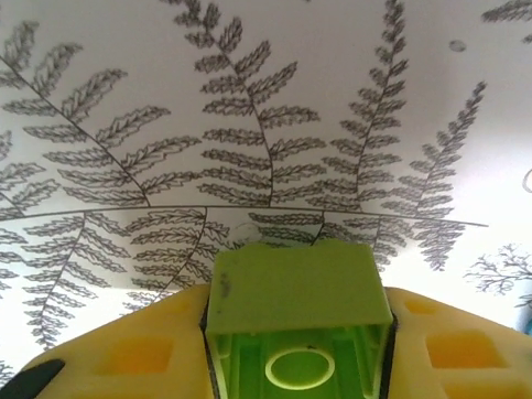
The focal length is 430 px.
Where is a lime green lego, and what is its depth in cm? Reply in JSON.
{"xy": [300, 323], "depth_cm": 7.5}
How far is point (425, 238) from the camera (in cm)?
10.1
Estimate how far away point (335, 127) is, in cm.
8.4
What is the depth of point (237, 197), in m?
0.089
